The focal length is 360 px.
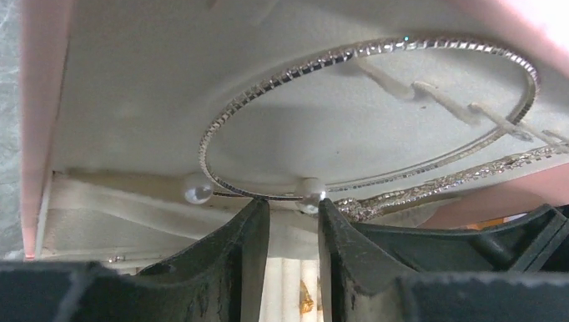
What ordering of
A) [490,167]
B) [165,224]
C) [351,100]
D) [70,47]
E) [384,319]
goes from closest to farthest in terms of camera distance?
1. [384,319]
2. [70,47]
3. [351,100]
4. [165,224]
5. [490,167]

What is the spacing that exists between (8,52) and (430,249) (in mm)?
261

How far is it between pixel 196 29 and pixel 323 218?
0.247 feet

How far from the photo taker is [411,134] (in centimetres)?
12.2

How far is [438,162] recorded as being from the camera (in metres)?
0.154

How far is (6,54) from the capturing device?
21.6 cm

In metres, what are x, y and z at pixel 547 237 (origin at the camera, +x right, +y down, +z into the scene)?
(0.134, 0.039, 0.173)

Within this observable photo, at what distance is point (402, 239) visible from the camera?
18.3 cm

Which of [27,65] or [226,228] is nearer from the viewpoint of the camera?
[27,65]

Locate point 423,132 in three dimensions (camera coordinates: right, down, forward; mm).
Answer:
(48, -10, 122)

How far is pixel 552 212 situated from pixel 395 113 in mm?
137

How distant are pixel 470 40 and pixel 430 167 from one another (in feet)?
0.289

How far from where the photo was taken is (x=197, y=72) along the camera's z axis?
79mm

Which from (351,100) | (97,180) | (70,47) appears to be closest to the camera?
(70,47)

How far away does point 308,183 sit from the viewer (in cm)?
15.0

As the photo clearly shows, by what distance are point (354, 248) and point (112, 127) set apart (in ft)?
0.226

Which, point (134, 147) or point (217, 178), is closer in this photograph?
point (134, 147)

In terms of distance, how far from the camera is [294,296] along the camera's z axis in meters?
0.218

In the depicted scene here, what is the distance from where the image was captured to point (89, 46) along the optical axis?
0.221 ft

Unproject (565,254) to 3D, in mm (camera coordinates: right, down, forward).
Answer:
(140, 47, 169)

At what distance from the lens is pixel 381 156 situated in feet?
0.450
